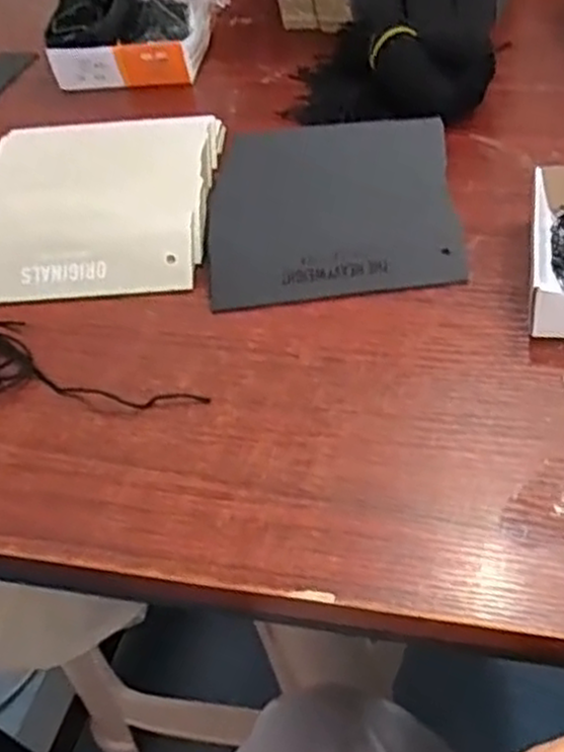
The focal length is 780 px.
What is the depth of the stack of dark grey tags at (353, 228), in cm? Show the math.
Edges: (206, 229), (452, 200)
True size ≈ 13.3 cm
Apparent size = sqrt((452 - 206)^2 + (229 - 200)^2) = 248 px
Distance from the camera = focal length * true size / apparent size = 780 * 13.3 / 248 = 41.8 cm
